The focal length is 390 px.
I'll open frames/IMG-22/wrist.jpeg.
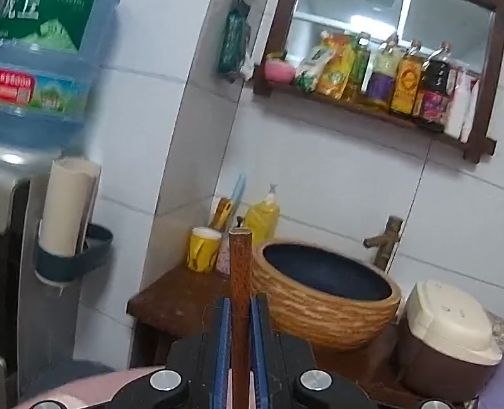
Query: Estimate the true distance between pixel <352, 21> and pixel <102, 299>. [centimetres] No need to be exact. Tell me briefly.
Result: From pixel <352, 21> to pixel <102, 299> it is 105 centimeters.
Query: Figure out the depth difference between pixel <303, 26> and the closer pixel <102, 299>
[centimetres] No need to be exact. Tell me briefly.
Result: From the viewpoint, pixel <303, 26> is farther than pixel <102, 299> by approximately 20 centimeters.
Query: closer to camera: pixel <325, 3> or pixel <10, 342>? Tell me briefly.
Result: Between pixel <325, 3> and pixel <10, 342>, the lens is nearest to pixel <10, 342>.
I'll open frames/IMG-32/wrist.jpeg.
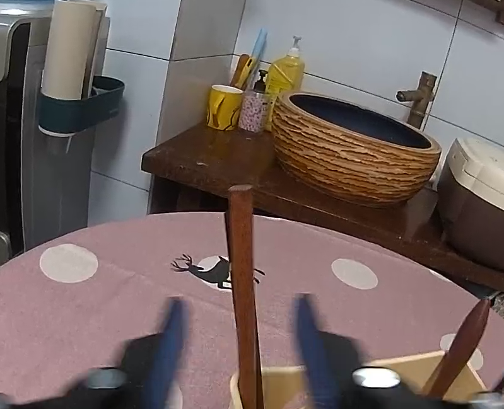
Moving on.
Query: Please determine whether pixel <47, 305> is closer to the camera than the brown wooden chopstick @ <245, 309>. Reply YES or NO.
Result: NO.
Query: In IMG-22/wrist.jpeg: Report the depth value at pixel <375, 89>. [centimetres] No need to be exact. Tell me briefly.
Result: Pixel <375, 89> has a depth from the camera of 99 centimeters.
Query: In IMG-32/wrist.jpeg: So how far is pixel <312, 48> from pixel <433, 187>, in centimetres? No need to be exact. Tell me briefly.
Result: The straight-line distance between pixel <312, 48> and pixel <433, 187> is 51 centimeters.
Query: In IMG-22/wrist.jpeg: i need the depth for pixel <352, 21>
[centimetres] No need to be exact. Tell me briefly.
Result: Along the camera's viewing axis, pixel <352, 21> is 106 centimeters out.
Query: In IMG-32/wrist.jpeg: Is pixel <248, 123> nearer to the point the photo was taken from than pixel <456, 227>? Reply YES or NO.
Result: NO.
